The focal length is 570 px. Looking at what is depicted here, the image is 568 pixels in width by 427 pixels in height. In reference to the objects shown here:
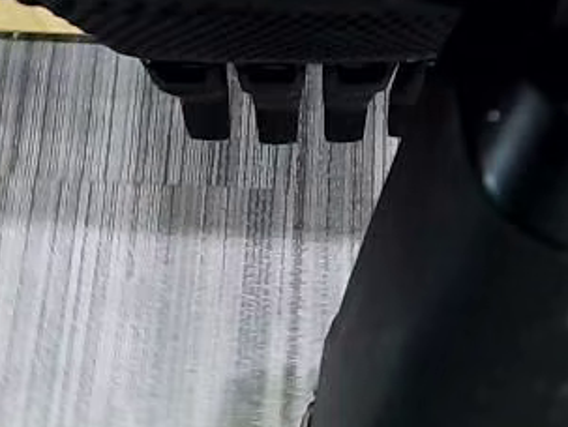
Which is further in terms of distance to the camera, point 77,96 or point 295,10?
point 77,96

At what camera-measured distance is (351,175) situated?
611 millimetres

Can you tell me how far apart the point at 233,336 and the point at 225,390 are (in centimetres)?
5.3

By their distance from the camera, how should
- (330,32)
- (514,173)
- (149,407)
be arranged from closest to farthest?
(514,173) < (330,32) < (149,407)

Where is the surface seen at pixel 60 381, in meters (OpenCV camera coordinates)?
(-0.220, 0.166, 0.576)

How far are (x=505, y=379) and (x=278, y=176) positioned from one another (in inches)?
22.00

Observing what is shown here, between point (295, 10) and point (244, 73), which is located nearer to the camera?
point (295, 10)

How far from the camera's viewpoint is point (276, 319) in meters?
0.582

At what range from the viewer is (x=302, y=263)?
0.593 meters

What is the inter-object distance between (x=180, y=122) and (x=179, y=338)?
0.230 meters

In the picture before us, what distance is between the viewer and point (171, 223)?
1.988ft

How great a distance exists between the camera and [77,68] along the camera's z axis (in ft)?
2.116

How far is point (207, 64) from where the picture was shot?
4.36 inches

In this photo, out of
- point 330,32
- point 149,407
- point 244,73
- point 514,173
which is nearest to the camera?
point 514,173

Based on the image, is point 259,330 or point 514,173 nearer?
point 514,173

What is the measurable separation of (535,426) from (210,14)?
6.2 cm

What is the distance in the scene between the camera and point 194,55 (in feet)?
0.284

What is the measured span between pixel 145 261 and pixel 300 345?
18.3 centimetres

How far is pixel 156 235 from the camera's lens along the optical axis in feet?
1.982

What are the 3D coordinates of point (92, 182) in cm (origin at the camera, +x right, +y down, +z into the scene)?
(-20.3, -3.3, 61.8)

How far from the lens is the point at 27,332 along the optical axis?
1.928ft

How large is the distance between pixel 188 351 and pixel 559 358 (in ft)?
1.811

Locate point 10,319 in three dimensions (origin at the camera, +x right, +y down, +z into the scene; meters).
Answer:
(-0.275, 0.107, 0.591)
